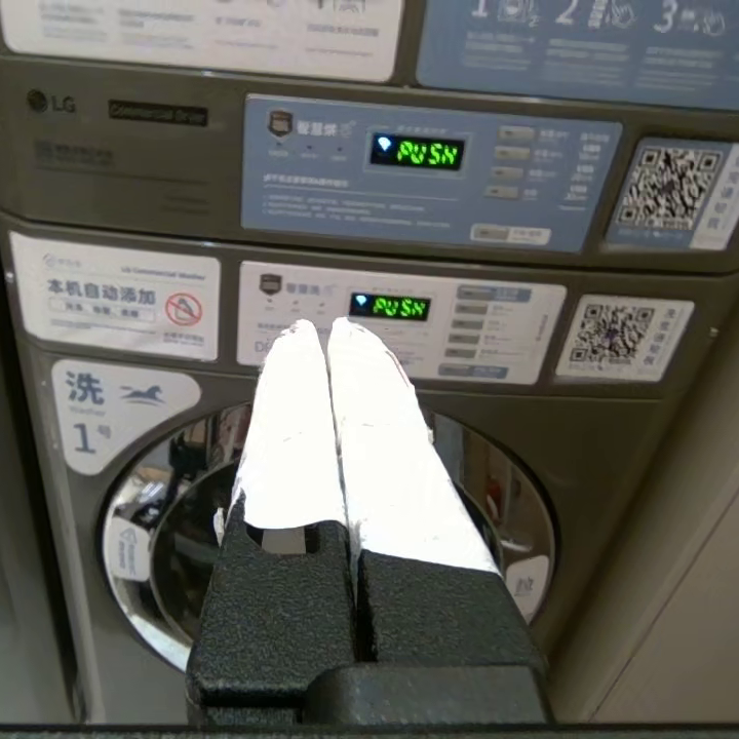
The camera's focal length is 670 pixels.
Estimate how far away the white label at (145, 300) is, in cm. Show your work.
Actual size ≈ 18.8 cm
Edges: (17, 285), (218, 310)
Size in pixels = √((218 − 17)² + (310 − 285)²) = 203 px
Distance from the camera = focal length × actual size / size in pixels = 670 × 18.8 / 203 = 62.0 cm
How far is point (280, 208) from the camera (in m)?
0.538
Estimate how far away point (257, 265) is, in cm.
56.9
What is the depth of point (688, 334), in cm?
60.6
